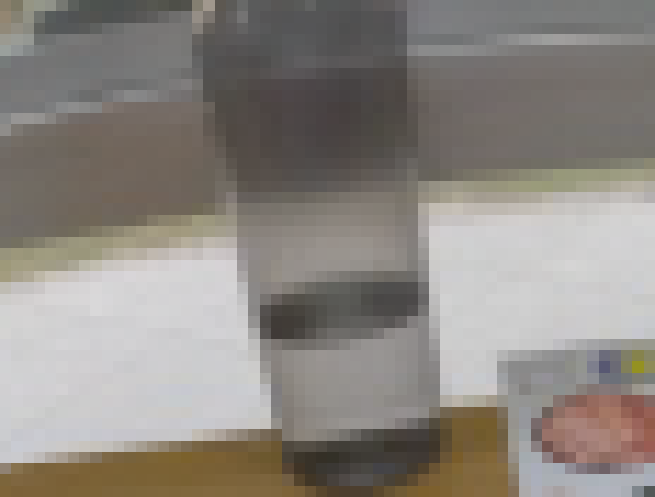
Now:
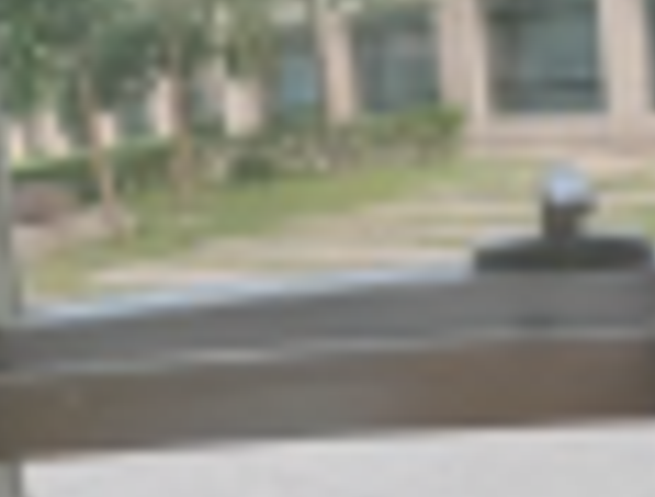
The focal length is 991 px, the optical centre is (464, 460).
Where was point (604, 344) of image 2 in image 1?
[183, 108]
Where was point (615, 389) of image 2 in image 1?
[209, 166]
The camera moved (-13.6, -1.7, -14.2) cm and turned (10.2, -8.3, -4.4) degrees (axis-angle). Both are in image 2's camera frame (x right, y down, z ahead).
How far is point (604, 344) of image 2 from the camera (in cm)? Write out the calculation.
Same point in image 1: (183, 108)
Lens distortion: too large to triangulate
Depth ≈ 58.2 cm
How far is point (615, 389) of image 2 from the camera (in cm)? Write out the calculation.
Same point in image 1: (209, 166)
Lens distortion: too large to triangulate
Depth ≈ 59.8 cm
